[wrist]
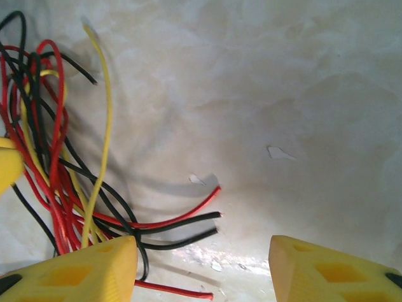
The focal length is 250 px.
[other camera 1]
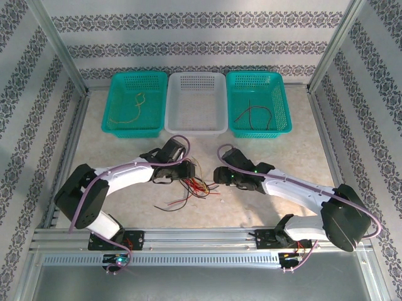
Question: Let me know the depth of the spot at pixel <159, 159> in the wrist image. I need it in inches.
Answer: Close to 7 inches.

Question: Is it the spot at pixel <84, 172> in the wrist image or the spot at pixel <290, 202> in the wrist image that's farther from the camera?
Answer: The spot at pixel <84, 172> in the wrist image is the farther one.

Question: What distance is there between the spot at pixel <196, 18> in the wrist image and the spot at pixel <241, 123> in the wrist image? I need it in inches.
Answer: Just about 3 inches.

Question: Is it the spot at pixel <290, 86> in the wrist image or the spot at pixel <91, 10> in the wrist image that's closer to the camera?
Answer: The spot at pixel <290, 86> in the wrist image, by the look of it.

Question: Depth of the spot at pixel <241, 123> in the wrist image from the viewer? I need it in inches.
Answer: It's about 6 inches away.

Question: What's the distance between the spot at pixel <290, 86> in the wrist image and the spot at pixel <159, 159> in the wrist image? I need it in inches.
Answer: About 4 inches apart.

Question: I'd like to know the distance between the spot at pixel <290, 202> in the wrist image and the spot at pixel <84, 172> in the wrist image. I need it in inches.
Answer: Roughly 5 inches.

